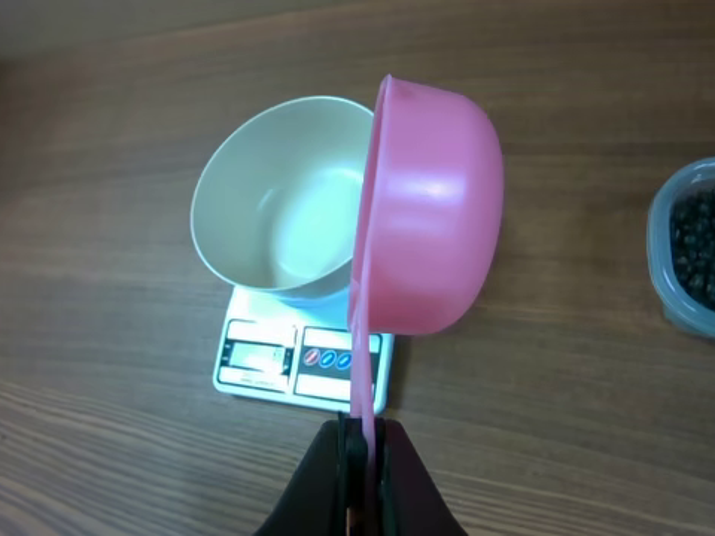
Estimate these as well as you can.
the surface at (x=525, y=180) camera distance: 41.5 cm.
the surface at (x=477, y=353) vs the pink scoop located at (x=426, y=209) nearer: The pink scoop located at (x=426, y=209).
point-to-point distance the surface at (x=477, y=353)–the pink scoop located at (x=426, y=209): 28.6 cm.
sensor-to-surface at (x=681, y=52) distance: 41.7 cm.
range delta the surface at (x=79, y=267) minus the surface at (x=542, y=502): 22.8 cm.
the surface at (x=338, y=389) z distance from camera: 37.4 cm.
